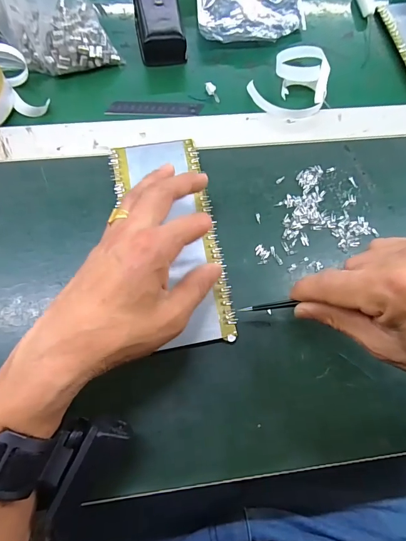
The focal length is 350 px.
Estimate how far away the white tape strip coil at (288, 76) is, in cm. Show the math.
Edges: (247, 84), (327, 84)
Real size: about 8.6 cm
Size in the image = 327 - 247 = 80 px
Depth = focal length * real size / size in the image = 350 * 8.6 / 80 = 37.6 cm
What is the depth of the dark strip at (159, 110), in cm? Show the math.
Edges: (108, 108), (201, 109)
Real size: about 10.1 cm
Size in the image = sqrt((201 - 108)^2 + (109 - 108)^2) = 93 px
Depth = focal length * real size / size in the image = 350 * 10.1 / 93 = 38.0 cm
